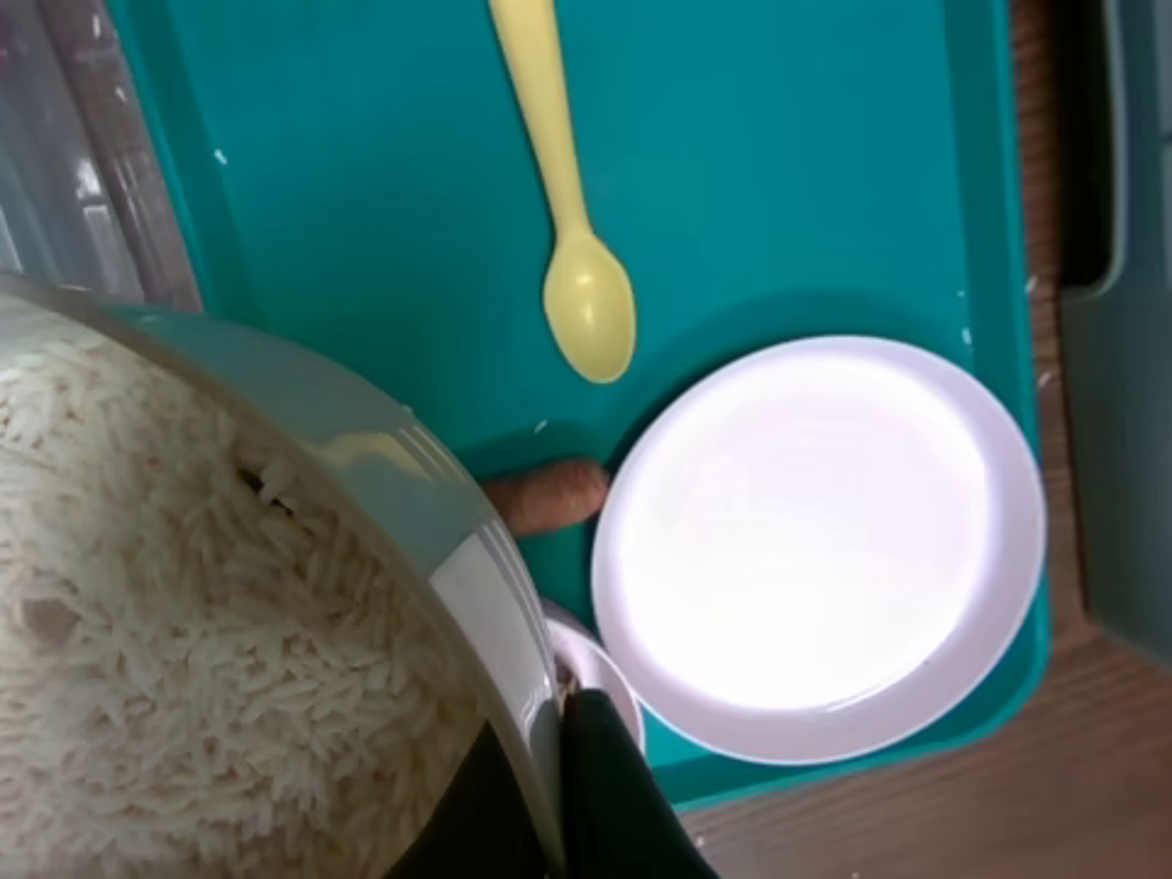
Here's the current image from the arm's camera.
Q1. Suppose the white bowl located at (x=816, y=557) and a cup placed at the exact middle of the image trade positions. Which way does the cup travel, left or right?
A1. right

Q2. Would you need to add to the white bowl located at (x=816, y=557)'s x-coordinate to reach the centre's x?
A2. no

